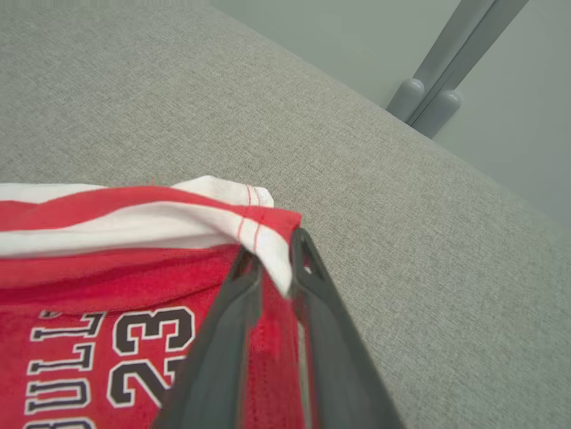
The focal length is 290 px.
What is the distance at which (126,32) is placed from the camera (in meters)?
0.198

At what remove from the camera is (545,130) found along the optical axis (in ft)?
1.380

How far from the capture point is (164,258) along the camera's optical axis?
0.119 metres

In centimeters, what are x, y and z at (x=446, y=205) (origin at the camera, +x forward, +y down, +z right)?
(21.0, -0.6, 11.3)

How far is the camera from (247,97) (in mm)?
200

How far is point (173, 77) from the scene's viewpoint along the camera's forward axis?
0.621 feet

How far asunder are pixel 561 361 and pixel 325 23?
501 mm

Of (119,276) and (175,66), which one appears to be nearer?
(119,276)

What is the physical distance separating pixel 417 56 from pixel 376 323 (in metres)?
0.429

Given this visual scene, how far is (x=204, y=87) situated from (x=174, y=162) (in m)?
0.065

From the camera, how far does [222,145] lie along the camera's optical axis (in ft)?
0.577

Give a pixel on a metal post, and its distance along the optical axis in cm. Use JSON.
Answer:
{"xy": [433, 89], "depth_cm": 45.1}

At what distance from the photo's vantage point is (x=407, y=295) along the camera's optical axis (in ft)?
0.553

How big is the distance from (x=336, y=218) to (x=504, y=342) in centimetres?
12.1

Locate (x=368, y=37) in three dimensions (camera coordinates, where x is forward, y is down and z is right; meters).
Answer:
(0.455, -0.274, 0.129)

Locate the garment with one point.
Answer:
[35,262]

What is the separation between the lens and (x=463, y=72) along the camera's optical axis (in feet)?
1.381

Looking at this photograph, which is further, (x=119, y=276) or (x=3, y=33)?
(x=3, y=33)

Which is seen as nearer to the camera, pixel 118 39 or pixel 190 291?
pixel 190 291
